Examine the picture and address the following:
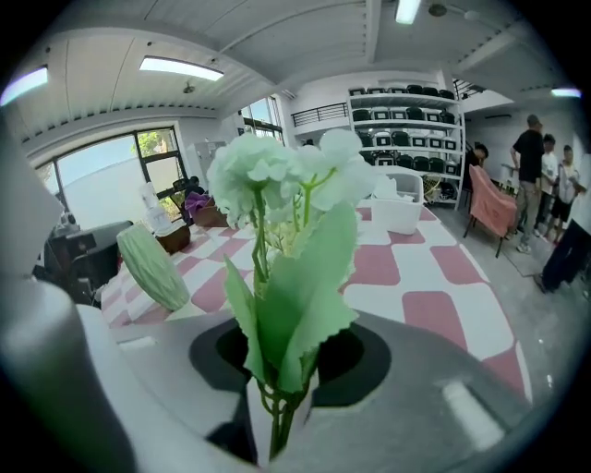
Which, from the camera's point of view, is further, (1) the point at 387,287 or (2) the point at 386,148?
(2) the point at 386,148

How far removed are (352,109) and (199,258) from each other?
267.3 centimetres

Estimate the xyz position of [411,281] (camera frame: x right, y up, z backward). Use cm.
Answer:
(13.9, -5.7, -13.0)

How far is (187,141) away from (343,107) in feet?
21.462

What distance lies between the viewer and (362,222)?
27.5cm

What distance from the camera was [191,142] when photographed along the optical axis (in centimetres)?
245.2

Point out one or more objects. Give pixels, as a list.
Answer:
- ribbed green vase [152,267]
- white flowers [286,170]

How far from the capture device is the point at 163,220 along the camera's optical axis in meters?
1.965

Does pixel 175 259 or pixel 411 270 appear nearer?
pixel 411 270

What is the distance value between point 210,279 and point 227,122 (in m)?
4.784

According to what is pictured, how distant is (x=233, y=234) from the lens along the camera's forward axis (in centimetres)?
34.6

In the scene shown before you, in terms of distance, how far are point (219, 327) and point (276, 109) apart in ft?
26.705

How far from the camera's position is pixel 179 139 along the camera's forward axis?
7.382 feet

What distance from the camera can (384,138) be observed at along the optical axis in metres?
1.728

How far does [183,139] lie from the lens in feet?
7.409

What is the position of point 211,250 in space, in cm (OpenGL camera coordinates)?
(-18.3, -4.0, -28.6)

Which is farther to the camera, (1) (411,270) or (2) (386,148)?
(2) (386,148)

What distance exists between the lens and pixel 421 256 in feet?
0.511
